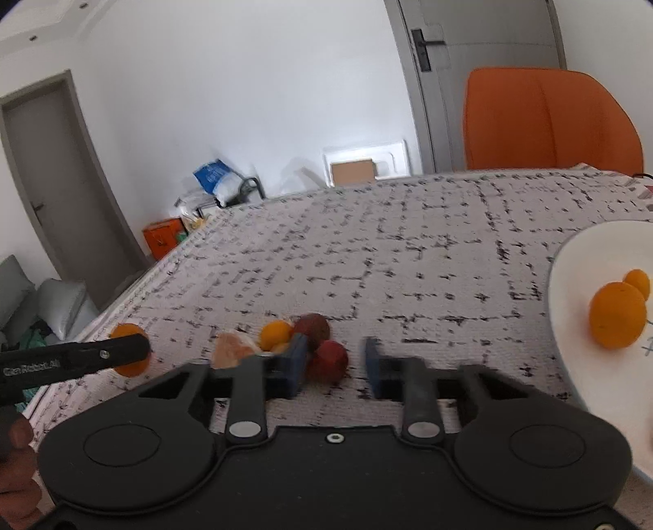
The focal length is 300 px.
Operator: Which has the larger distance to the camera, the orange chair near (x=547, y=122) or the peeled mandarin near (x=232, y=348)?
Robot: The orange chair
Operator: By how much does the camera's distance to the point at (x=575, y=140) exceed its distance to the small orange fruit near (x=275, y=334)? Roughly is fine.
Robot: 286 mm
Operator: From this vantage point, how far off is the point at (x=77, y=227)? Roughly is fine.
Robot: 1758 mm
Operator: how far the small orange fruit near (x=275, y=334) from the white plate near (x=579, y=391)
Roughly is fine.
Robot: 167 mm
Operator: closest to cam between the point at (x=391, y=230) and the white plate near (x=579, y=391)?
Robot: The white plate near (x=579, y=391)
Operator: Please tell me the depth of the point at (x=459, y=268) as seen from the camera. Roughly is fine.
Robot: 215 mm
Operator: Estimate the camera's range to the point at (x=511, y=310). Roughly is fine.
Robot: 169 mm
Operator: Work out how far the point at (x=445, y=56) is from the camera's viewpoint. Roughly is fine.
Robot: 1125 mm
